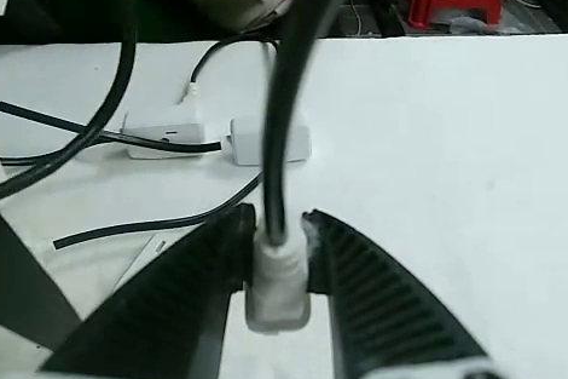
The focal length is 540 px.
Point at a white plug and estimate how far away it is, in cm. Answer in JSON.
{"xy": [272, 286], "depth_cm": 12.1}
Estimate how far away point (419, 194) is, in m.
0.33
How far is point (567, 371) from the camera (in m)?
0.25
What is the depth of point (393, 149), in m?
0.36
